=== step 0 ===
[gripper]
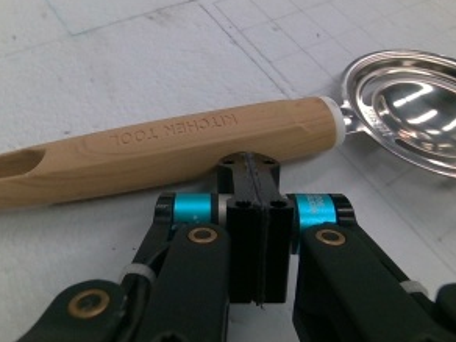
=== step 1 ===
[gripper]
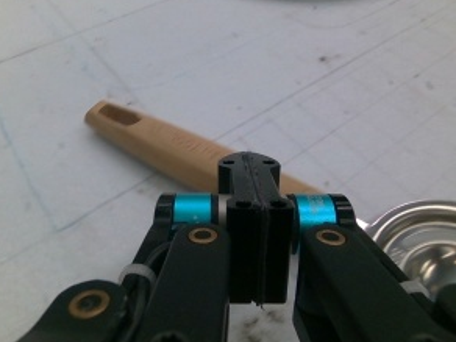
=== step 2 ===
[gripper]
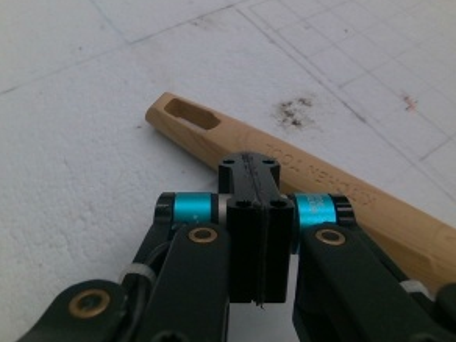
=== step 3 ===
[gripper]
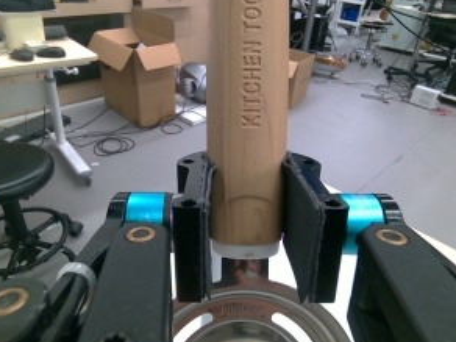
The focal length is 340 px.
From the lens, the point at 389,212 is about 0.082m away.
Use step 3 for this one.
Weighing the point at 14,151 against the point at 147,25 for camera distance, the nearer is the point at 14,151.
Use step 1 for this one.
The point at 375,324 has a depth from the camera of 0.048m.
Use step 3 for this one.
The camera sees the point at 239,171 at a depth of 0.097m.
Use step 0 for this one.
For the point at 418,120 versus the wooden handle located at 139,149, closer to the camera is the wooden handle located at 139,149.
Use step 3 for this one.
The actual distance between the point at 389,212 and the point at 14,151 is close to 1.251m.
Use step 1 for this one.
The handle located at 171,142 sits 0.137m from the camera.
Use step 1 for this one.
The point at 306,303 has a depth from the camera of 0.072m.
